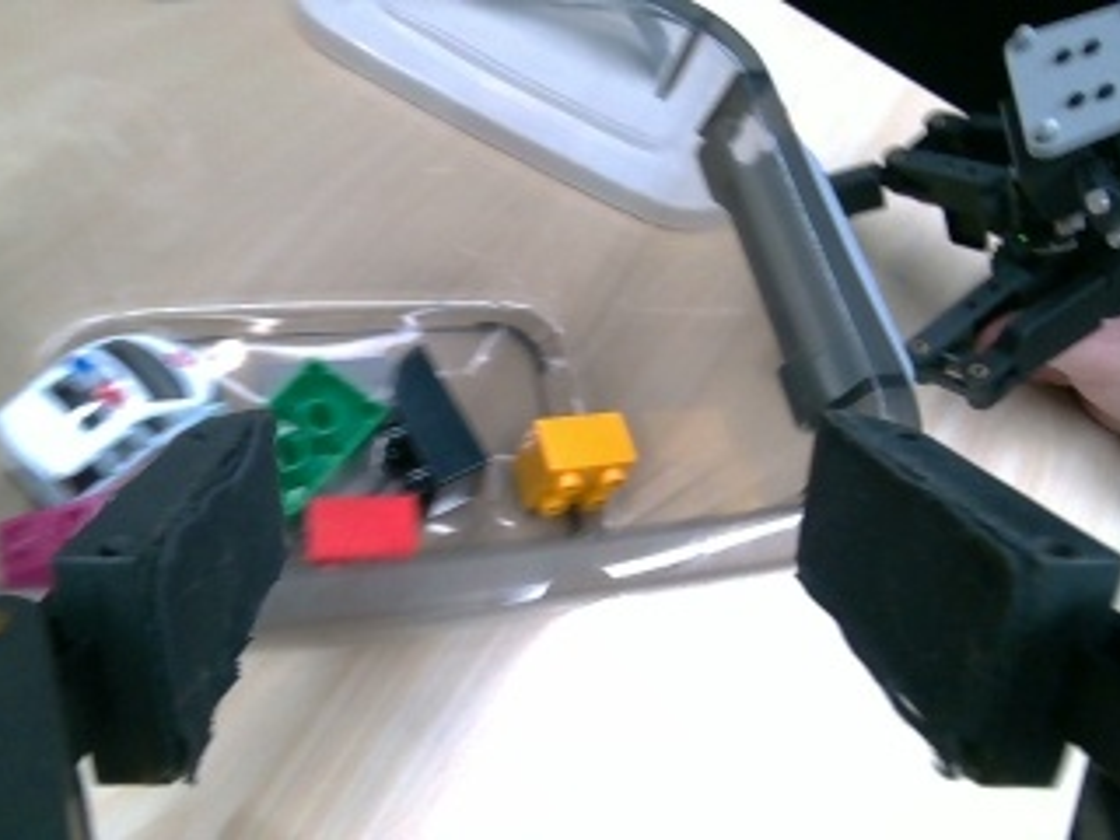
[request] Which way in the image should the toy police car be dragged so it ends up nearer the yellow block @ x=575, y=460, left or right?
[reply] right
[request] Would taping a card over the right half of the image leave the toy police car mostly uncovered?
[reply] yes
